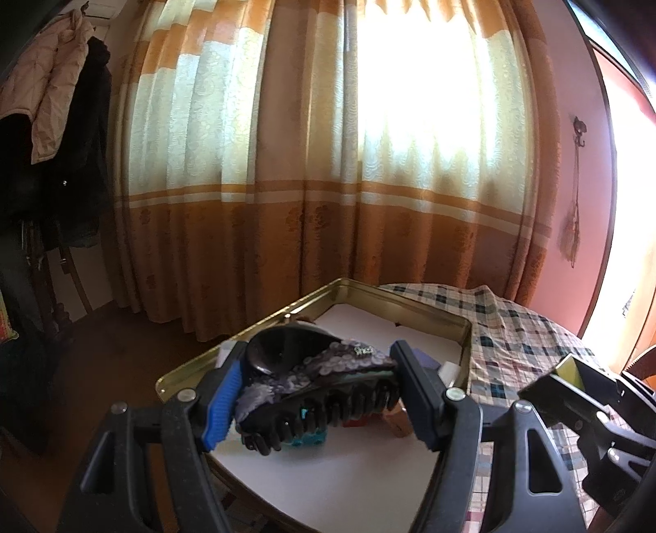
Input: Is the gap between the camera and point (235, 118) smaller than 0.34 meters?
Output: No
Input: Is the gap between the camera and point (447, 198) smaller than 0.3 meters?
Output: No
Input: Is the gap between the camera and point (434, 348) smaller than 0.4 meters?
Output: Yes
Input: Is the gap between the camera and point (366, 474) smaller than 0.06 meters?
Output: No
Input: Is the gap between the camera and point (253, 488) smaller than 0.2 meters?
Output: Yes
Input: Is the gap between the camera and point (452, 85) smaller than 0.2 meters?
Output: No
